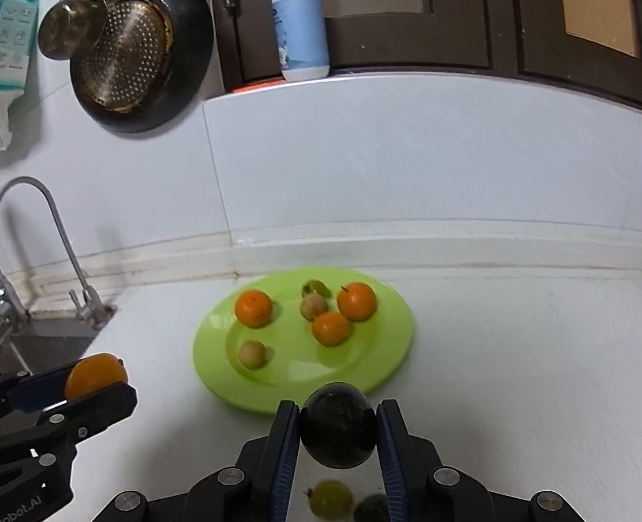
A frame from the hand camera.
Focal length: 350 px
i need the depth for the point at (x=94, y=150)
43.0 centimeters
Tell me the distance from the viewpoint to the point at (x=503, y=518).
5.2 centimeters
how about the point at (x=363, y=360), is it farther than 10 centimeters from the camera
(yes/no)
yes
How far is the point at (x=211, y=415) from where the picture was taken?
27.2 centimeters
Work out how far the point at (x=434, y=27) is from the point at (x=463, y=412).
45.2 centimeters
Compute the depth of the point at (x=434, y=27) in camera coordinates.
37.0 centimeters
